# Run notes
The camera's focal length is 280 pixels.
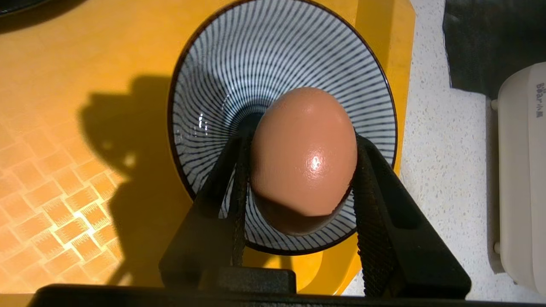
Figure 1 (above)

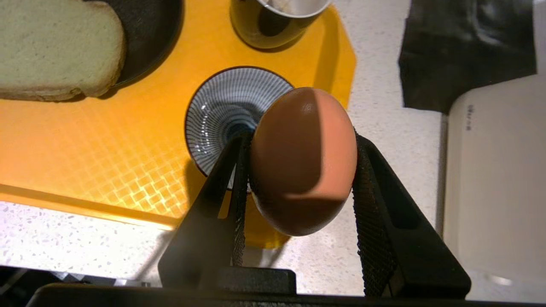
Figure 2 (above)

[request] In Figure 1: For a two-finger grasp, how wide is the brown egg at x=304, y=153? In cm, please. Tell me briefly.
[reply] To fit around the brown egg at x=304, y=153, the fingers should spread 4.2 cm.
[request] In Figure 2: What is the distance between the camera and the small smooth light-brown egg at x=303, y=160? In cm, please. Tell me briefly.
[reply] The depth of the small smooth light-brown egg at x=303, y=160 is 9.9 cm.
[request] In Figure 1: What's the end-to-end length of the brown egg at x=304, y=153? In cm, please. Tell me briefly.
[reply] At its longest, the brown egg at x=304, y=153 measures roughly 6.0 cm.
